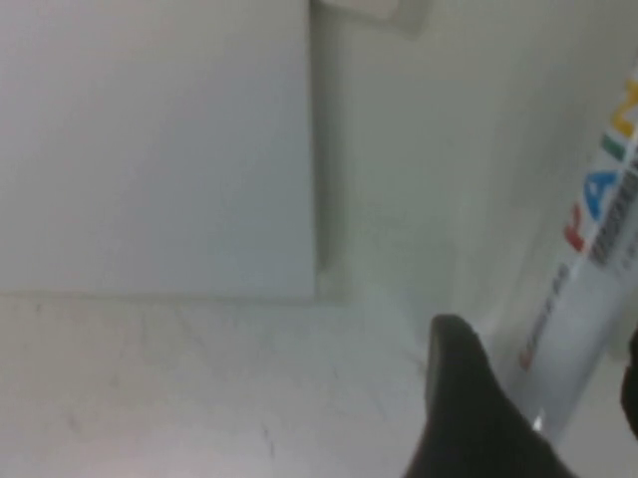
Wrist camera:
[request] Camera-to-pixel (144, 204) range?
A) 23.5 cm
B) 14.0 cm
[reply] B
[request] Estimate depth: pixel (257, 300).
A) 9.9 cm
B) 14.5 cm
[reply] B
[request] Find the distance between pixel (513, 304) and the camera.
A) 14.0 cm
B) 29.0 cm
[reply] A
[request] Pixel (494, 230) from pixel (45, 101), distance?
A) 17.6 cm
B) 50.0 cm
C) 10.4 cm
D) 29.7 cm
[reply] C
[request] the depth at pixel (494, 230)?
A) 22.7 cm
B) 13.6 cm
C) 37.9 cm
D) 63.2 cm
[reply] B
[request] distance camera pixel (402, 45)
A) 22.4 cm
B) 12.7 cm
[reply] B
